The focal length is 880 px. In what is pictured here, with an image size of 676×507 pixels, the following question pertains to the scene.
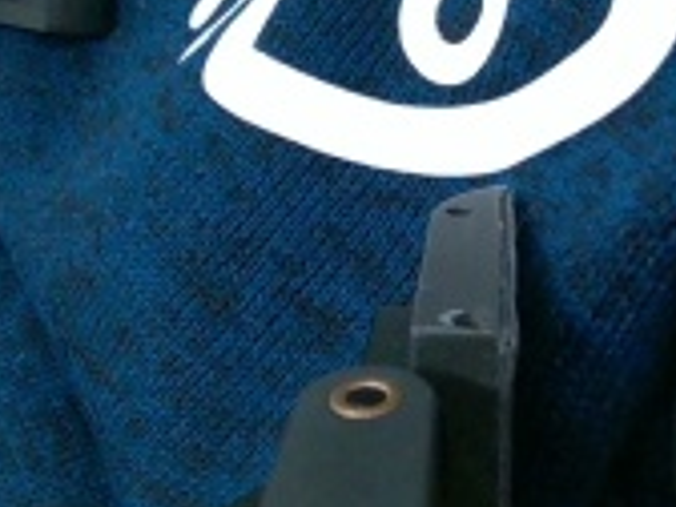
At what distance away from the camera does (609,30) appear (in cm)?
8.5

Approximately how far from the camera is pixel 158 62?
0.555 ft

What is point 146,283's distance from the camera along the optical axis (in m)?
0.127

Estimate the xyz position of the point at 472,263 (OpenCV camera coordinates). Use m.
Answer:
(0.012, 0.001, 0.078)

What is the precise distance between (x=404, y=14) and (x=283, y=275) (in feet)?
0.116

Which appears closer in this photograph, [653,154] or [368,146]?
[653,154]

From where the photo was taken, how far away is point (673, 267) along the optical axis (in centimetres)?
7.7

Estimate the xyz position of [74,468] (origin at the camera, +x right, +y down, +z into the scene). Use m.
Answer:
(-0.032, 0.027, 0.119)

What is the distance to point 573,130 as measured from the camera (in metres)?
0.087

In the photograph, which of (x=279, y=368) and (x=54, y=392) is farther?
(x=54, y=392)

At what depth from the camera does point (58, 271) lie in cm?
14.4

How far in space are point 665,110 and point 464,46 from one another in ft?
0.090

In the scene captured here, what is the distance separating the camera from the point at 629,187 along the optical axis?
0.260ft

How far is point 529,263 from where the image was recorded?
8.6 centimetres

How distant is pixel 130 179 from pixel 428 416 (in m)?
0.091

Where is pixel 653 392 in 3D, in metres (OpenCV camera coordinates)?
(0.031, 0.014, 0.084)

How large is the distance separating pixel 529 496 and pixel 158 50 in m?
0.118

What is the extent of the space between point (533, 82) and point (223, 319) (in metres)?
0.049

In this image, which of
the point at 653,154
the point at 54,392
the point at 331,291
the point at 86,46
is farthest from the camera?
the point at 86,46

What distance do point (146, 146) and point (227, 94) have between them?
19 mm

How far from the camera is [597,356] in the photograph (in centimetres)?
8.1

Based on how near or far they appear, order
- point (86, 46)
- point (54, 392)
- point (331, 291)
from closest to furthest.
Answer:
point (331, 291) < point (54, 392) < point (86, 46)
